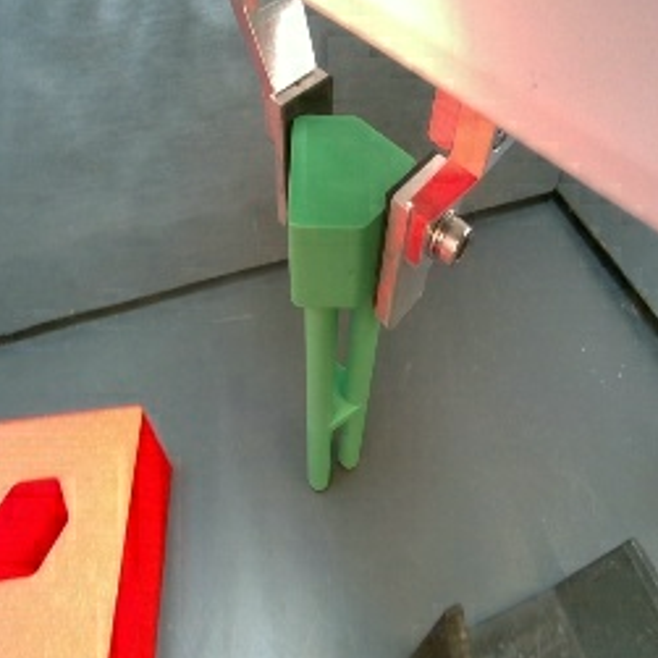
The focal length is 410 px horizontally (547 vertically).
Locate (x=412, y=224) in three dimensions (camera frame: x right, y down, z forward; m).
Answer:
(0.023, -0.022, 0.116)

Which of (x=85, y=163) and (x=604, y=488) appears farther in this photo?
(x=85, y=163)

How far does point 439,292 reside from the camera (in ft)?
0.994

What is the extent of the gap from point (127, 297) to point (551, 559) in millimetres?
291

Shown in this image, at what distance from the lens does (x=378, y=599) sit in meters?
0.203

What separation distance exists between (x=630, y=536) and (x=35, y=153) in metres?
0.396

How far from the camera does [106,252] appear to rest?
0.925 feet

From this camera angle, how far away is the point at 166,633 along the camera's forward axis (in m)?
0.194

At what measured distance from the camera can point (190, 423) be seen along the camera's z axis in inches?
9.85

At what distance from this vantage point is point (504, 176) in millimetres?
338

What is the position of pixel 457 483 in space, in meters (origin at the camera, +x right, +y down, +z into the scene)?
(0.073, 0.066, 0.233)

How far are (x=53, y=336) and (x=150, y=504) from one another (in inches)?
5.78

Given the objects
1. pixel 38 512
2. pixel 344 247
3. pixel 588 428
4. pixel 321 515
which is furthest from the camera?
pixel 588 428

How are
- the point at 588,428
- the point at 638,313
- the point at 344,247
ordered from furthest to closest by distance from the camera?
the point at 638,313, the point at 588,428, the point at 344,247

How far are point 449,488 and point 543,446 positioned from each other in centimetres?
6.3

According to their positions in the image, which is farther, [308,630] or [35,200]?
[35,200]

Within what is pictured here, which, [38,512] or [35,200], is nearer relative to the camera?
[38,512]

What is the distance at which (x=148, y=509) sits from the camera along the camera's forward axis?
19.6 centimetres

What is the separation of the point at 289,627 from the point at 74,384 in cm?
18.1

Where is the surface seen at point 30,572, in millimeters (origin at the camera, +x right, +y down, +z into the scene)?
(-126, 77, 167)

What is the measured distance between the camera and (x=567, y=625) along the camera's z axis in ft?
0.631

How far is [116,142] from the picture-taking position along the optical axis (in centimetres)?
27.5

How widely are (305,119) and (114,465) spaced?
0.142 meters
